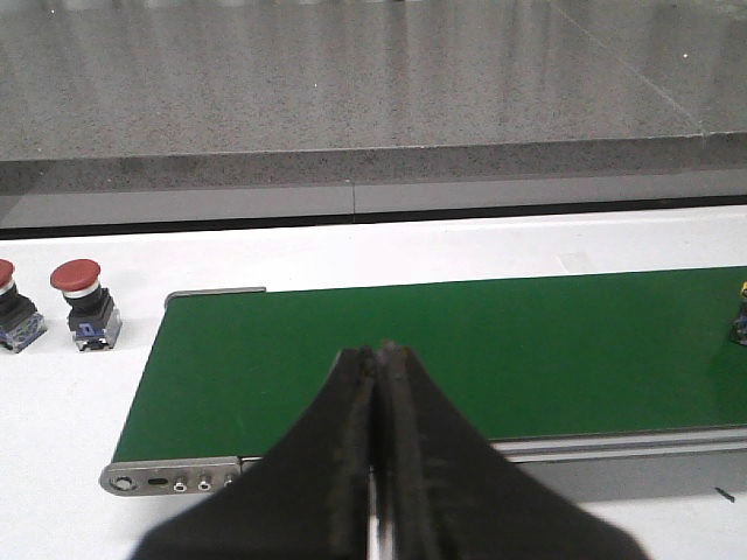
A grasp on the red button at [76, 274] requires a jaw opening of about 38 mm.
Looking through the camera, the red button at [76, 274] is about 473 mm away.
